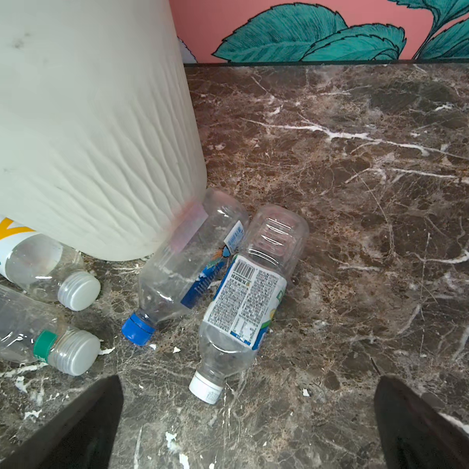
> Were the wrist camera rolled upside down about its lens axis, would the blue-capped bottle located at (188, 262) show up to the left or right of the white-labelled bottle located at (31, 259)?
left
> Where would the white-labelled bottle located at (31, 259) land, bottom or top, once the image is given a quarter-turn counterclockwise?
bottom
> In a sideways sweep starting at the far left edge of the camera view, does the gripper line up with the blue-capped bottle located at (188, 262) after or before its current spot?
before
